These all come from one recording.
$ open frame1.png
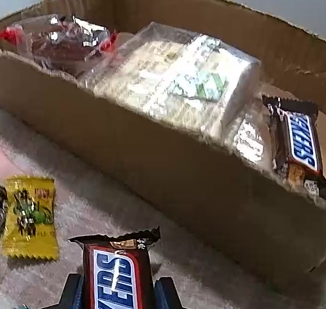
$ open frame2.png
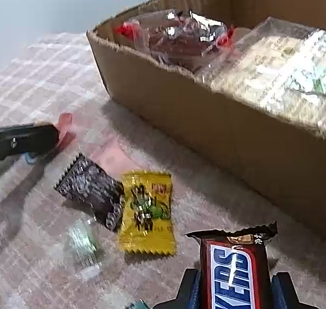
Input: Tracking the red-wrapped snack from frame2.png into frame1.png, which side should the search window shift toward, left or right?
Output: left
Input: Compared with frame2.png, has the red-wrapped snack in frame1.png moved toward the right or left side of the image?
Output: left
